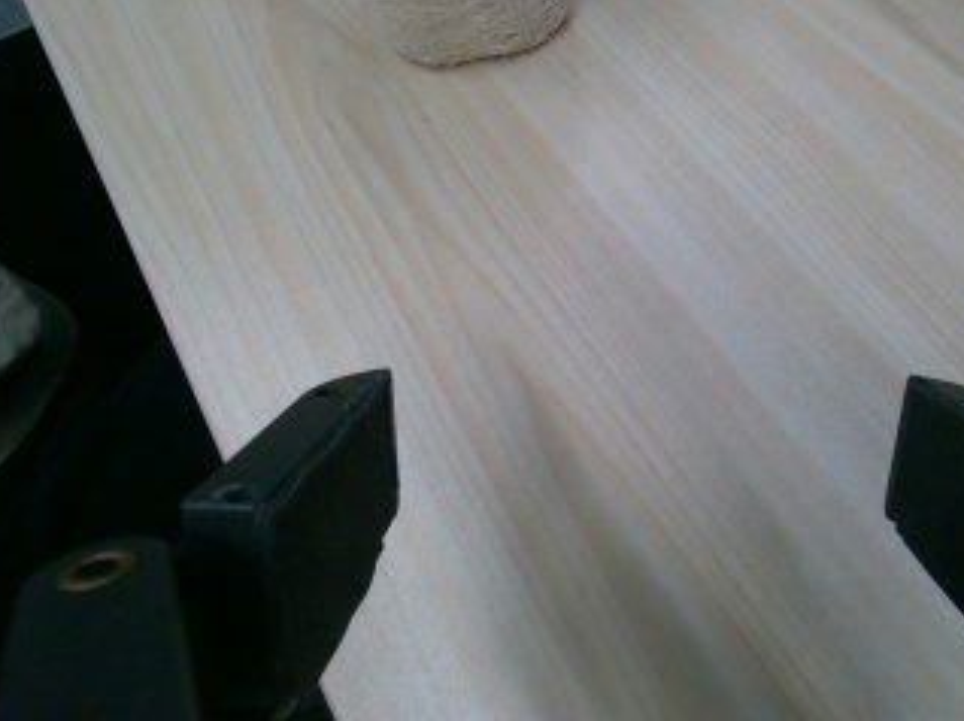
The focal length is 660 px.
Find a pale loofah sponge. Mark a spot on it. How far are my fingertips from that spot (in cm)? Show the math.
Where the fingertips would meet: pixel (630, 395), depth: about 11.2 cm
Pale loofah sponge: pixel (447, 31), depth: about 19.1 cm
Forward = object depth - fingertip depth = 19.1 - 11.2 = 7.9 cm
Right of the fingertips: about -4.7 cm
Down from the fingertips: about -10.1 cm
Distance = sqrt(forward^2 + right^2 + down^2) = sqrt(7.9^2 + (-4.7)^2 + (-10.1)^2) = 13.7 cm
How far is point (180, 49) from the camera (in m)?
0.205
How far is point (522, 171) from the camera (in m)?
0.174
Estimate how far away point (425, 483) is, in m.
0.147
